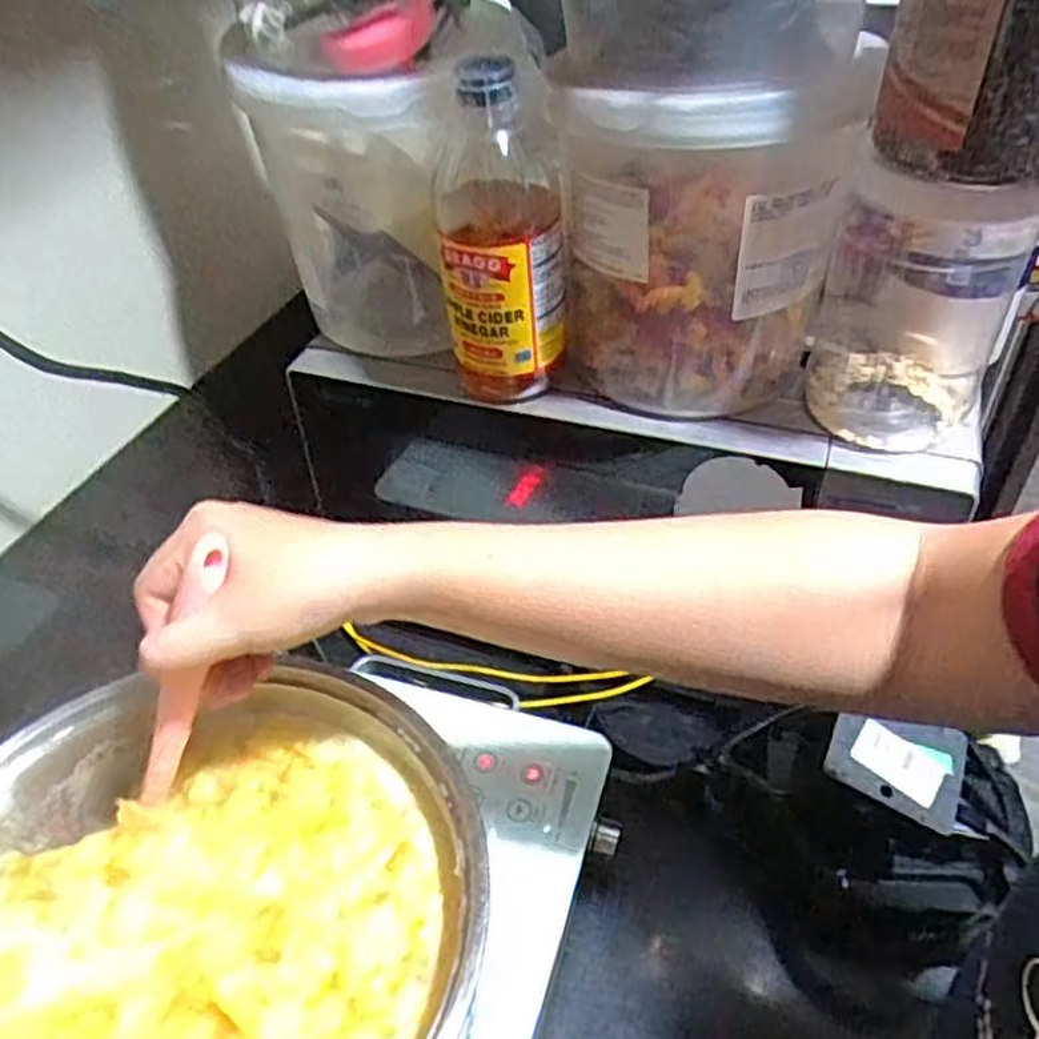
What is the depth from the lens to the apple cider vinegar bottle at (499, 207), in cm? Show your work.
Opposite edges: (488, 54), (510, 401)
True size parallel to the image plane ≈ 19.5 cm
Size in the image = √((510 - 488)² + (401 - 54)²) = 348 px
Focal length ≈ 860 px
Distance = focal length · true size / size in the image = 860 · 19.5 / 348 = 48.2 cm
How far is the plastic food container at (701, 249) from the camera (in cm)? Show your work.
Opposite edges: (873, 38), (592, 390)
True size parallel to the image plane ≈ 25.1 cm
Size in the image = √((873 - 592)² + (390 - 38)²) = 450 px
Distance = focal length · true size / size in the image = 860 · 25.1 / 450 = 48.0 cm
